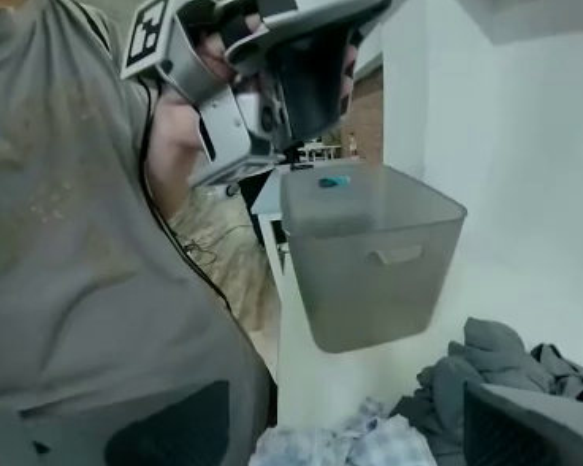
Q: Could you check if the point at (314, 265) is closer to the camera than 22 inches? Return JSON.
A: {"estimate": true}
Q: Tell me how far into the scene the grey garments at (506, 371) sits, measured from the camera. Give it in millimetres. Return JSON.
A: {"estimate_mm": 182}
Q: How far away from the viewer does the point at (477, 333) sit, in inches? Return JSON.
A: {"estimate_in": 11.3}
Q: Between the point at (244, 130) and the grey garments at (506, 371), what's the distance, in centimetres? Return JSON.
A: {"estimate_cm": 36.2}
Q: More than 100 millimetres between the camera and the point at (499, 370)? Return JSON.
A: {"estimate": true}
